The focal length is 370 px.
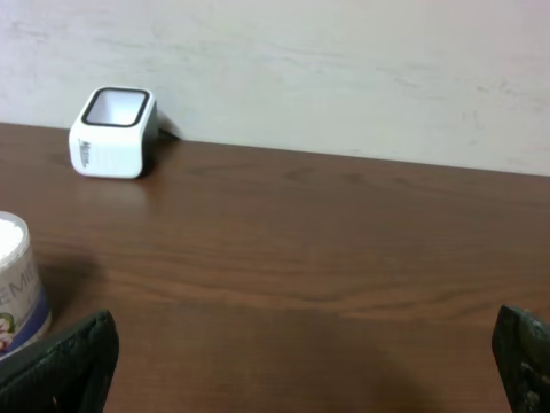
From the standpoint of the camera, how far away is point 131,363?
0.27 metres

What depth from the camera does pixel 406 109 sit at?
573mm

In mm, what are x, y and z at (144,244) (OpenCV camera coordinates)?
(-130, 39, 384)

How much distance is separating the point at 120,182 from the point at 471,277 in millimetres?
429

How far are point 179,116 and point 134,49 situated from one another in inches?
4.38

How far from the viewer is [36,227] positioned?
39.8 cm

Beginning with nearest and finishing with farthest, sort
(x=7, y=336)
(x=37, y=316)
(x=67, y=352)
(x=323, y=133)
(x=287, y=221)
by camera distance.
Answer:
(x=67, y=352) < (x=7, y=336) < (x=37, y=316) < (x=287, y=221) < (x=323, y=133)

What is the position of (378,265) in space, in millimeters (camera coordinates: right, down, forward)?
(108, 61, 378)

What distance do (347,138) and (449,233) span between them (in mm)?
238

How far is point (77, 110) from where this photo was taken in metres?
0.60

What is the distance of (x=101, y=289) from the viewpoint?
1.083 feet

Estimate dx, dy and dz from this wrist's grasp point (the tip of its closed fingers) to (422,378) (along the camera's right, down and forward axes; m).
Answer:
(0.104, 0.094, 0.176)

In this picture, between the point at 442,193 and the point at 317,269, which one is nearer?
the point at 317,269

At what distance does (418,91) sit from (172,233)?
0.42m

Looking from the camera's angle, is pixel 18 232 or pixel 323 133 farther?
pixel 323 133

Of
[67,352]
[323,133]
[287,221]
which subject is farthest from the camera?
[323,133]

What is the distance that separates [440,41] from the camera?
20.49 inches

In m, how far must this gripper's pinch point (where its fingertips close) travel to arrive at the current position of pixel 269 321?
0.22

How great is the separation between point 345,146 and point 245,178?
0.624 ft

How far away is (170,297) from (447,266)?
28.0cm

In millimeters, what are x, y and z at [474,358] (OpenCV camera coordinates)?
(160, 122, 286)

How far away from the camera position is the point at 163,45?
54.8cm

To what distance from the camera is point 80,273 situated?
345 mm

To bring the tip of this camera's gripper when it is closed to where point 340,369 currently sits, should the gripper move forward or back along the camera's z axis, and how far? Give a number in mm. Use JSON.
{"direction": "forward", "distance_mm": 178}

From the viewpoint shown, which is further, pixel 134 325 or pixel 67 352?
pixel 134 325

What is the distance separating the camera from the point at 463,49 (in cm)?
52.4

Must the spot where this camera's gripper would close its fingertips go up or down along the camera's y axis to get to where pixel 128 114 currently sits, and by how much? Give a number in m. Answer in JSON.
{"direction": "up", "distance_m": 0.157}
